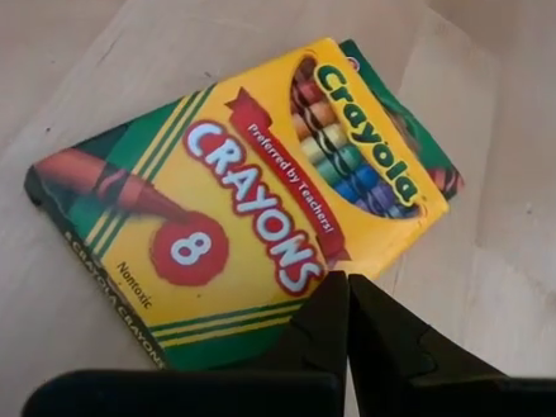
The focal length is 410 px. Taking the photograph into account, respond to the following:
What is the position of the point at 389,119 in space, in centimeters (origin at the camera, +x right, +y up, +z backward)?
(3.7, 2.9, -13.5)

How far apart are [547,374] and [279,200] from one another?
13.4 centimetres

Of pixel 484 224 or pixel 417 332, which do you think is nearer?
pixel 417 332

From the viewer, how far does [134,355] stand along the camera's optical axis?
0.102 meters

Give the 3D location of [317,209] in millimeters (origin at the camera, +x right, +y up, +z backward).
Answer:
(11, 0, -115)

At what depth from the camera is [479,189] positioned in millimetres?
173

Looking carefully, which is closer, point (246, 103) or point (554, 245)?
point (246, 103)

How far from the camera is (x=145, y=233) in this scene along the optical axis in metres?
0.100

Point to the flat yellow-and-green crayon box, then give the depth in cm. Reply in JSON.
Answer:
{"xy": [242, 214], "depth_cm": 10.9}

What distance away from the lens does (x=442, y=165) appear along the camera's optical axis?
5.45 inches

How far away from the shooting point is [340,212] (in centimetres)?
11.6

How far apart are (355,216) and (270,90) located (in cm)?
4.5

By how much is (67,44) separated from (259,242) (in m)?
0.081

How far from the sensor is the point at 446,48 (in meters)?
0.197

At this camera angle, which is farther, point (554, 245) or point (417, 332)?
point (554, 245)

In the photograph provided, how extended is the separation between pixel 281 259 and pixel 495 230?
11.0 cm

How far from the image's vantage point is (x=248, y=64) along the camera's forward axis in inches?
5.78

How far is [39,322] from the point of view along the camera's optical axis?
9.7 cm
